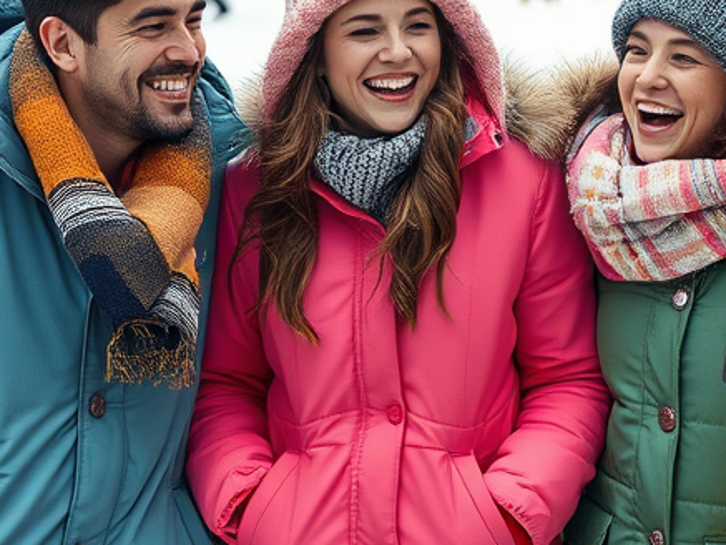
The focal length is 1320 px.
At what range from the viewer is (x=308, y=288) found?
8.32 ft

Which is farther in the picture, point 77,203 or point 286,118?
point 286,118

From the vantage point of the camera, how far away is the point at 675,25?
2.44m

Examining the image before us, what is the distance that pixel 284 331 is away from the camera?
101 inches

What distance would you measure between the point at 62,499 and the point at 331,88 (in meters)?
0.93

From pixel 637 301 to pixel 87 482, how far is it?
106 cm

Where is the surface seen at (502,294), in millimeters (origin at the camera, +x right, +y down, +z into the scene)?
(266, 43, 2506)

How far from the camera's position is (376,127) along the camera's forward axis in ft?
8.36

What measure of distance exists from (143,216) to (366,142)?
480mm

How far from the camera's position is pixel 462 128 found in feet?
8.29

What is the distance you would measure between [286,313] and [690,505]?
32.8 inches

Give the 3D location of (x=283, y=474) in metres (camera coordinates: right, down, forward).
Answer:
(-0.15, 0.38, 2.51)

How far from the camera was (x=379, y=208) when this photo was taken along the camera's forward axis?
2.50m

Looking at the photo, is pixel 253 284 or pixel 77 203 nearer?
pixel 77 203

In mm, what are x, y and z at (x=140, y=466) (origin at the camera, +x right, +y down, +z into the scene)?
(-401, 348, 2390)

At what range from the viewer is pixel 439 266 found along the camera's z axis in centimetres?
247

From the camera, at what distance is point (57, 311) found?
7.60 ft

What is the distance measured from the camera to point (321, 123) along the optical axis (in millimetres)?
2551

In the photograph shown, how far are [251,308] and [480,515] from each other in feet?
2.00

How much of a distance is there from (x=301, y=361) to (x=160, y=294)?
446 millimetres
